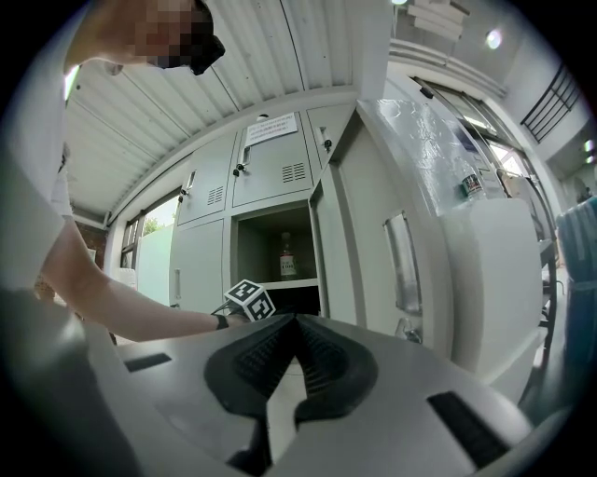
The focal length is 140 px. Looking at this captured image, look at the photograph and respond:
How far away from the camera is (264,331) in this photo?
0.256 feet

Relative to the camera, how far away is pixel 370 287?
0.163 meters

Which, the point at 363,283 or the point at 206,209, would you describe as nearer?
the point at 363,283

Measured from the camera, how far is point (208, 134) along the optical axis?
1.160m

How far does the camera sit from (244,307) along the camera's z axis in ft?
0.780

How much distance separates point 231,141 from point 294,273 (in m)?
0.627

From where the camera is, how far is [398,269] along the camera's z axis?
0.380 feet

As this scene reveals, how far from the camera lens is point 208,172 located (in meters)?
0.486

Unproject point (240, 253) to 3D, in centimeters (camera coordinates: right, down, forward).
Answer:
(-18.0, 3.7, 41.5)

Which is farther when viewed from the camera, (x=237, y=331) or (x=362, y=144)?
(x=362, y=144)

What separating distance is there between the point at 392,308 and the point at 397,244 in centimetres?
6.9

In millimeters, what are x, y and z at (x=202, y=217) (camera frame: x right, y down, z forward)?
(-334, -85, 433)

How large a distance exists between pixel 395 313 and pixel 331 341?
0.099 m

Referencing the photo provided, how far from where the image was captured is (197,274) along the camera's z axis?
1.277ft

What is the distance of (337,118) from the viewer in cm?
41.7

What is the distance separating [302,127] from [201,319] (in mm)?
639

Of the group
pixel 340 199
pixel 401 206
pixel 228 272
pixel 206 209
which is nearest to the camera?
pixel 401 206

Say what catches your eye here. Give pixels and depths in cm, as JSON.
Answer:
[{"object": "bottle", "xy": [287, 256], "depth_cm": 55.0}]
